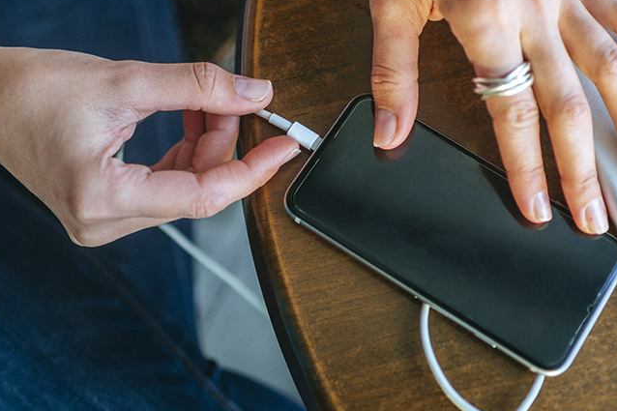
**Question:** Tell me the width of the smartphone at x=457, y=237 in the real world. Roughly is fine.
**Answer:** roughly 7 cm

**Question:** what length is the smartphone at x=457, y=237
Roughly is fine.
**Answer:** roughly 14 cm

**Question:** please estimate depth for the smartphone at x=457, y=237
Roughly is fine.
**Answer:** roughly 31 cm

